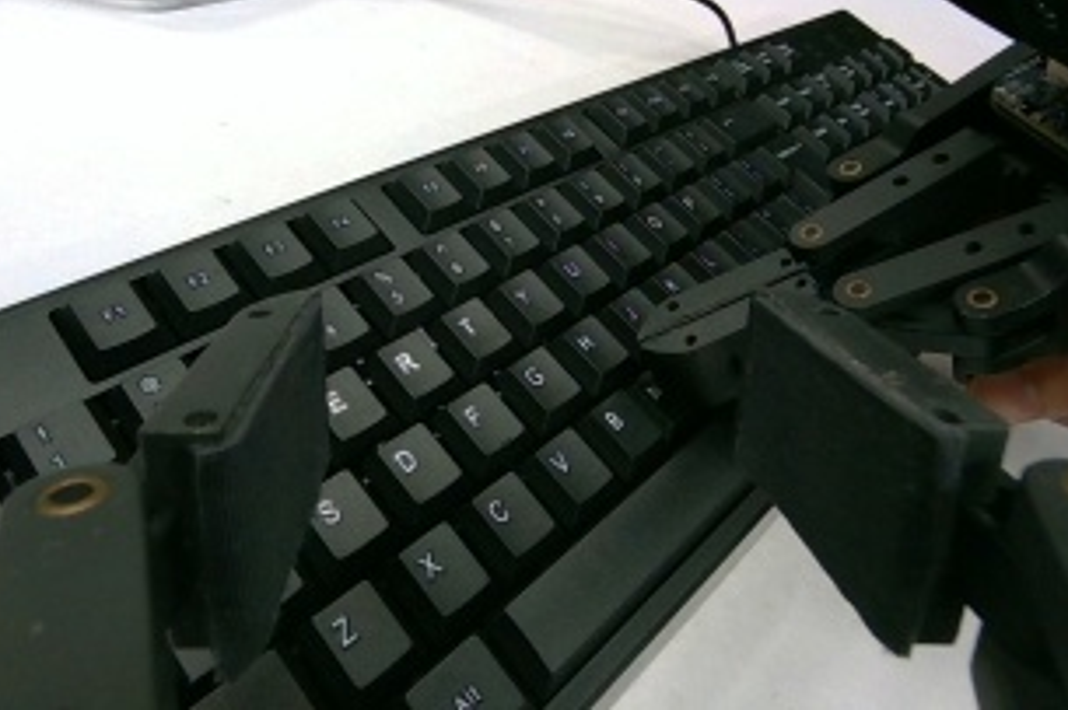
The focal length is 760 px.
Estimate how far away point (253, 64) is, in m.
0.25
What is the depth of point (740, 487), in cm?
17.5
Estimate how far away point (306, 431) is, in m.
0.10
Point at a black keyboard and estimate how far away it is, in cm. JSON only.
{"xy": [534, 508], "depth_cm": 15.4}
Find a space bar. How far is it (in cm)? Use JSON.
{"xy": [562, 617], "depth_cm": 14.3}
